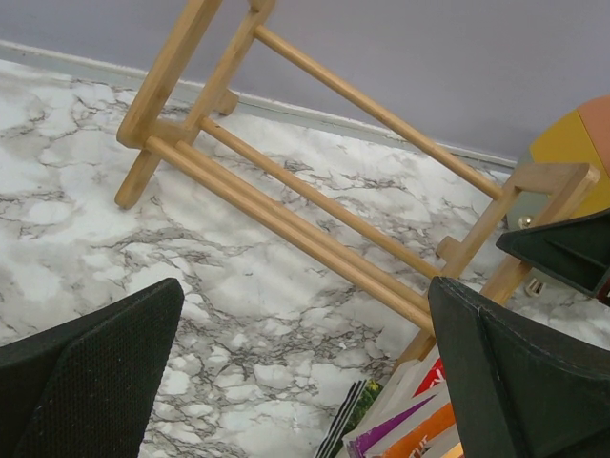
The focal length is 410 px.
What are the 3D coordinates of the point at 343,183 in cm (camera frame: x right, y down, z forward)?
(5.3, -6.1, 55.8)

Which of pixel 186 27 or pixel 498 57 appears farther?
pixel 498 57

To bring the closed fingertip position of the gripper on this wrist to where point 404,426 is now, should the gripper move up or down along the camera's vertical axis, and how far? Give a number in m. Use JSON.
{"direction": "down", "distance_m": 0.109}

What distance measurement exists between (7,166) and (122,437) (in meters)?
0.42

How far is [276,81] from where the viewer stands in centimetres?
56.1

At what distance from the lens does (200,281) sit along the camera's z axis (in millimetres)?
430

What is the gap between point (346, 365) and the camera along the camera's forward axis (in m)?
0.44

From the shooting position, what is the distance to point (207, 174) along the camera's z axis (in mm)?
386

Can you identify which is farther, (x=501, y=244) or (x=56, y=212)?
(x=56, y=212)

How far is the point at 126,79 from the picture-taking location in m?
0.52

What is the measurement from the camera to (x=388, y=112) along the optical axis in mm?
461

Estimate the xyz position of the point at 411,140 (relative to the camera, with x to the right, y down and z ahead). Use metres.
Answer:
(0.121, -0.100, 0.465)

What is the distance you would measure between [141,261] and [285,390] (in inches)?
7.55

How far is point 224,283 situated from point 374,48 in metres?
0.34

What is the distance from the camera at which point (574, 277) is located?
0.31 metres

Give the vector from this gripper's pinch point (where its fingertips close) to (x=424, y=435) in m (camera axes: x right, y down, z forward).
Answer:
(0.074, 0.108, 0.102)

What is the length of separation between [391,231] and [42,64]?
46.6 cm

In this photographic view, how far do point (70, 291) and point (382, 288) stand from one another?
0.29 m

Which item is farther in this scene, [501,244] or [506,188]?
[506,188]

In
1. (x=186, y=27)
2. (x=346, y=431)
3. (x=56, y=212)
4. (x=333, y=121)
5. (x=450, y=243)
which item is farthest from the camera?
(x=333, y=121)

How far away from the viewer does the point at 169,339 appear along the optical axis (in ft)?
0.45

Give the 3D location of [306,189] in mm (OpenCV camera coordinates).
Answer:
(2, -46, 488)

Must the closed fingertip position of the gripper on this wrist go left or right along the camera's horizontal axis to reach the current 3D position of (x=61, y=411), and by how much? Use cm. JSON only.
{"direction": "left", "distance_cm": 4.7}

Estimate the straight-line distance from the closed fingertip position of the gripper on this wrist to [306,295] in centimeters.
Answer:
31.6

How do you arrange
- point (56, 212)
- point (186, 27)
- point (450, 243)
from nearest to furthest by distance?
point (186, 27) → point (56, 212) → point (450, 243)

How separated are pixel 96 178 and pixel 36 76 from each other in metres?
0.15

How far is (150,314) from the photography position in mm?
123
